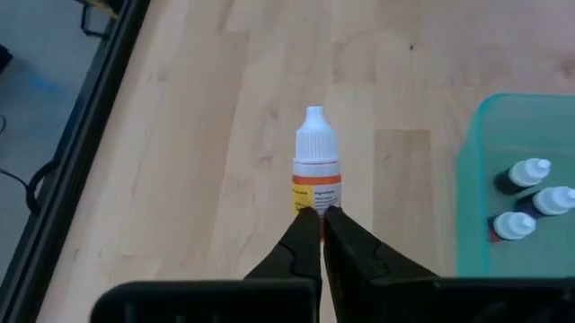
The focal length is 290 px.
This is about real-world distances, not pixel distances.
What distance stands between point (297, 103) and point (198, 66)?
0.13 metres

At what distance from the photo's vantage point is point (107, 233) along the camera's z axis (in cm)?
28.7

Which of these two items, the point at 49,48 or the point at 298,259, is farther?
the point at 49,48

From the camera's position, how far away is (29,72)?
171.1 centimetres

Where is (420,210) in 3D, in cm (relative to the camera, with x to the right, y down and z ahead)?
(10.6, 3.7, 23.6)

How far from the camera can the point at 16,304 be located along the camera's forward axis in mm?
259

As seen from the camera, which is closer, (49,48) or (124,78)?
(124,78)

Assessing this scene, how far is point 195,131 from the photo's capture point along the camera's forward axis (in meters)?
0.31

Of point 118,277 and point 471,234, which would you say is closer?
point 471,234

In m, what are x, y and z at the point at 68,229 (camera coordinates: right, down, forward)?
(-0.227, 0.066, 0.296)

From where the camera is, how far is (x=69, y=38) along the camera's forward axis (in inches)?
68.43

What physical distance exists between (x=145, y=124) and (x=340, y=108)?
0.706 ft

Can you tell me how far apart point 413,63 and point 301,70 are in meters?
0.11

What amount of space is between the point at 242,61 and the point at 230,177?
136mm

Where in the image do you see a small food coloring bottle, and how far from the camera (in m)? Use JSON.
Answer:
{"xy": [317, 166], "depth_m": 0.105}

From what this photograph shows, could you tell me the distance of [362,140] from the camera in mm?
266

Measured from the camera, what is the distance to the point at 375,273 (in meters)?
0.06

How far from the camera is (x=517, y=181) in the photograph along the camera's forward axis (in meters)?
0.20
